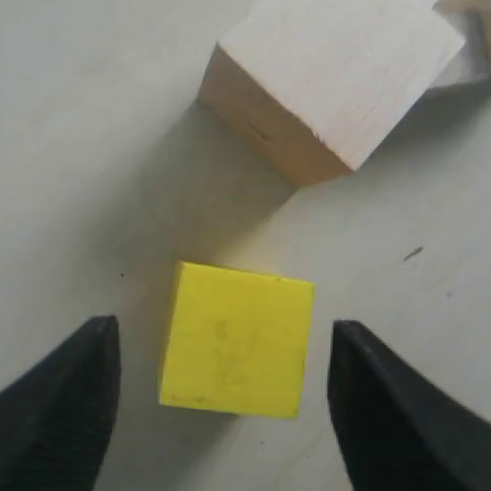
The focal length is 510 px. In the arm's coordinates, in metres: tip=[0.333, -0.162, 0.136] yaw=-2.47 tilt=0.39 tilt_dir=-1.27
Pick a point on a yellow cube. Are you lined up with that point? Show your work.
Yellow cube: at (238, 340)
Going straight down, the gripper lands at: (196, 299)
Gap right in the image ~ 0.018 m
Gap up in the image ~ -0.016 m
Image right, in the arm's axes = (cos(yaw), sin(yaw)) = (cos(-2.47), sin(-2.47)) = (-0.783, -0.622)
Image up, in the arm's axes = (-sin(yaw), cos(yaw)) = (0.622, -0.783)
Move = gap right * image right + gap up * image up = 0.018 * (-0.783, -0.622) + (-0.016) * (0.622, -0.783) = (-0.024, 0.001) m
Target = tip + move = (0.333, -0.162) + (-0.024, 0.001) = (0.309, -0.161) m
Distance to move = sqrt((-0.024)**2 + 0.001**2) = 0.024 m
Lined up (within 0.02 m)? 0.024 >= 0.02, so no
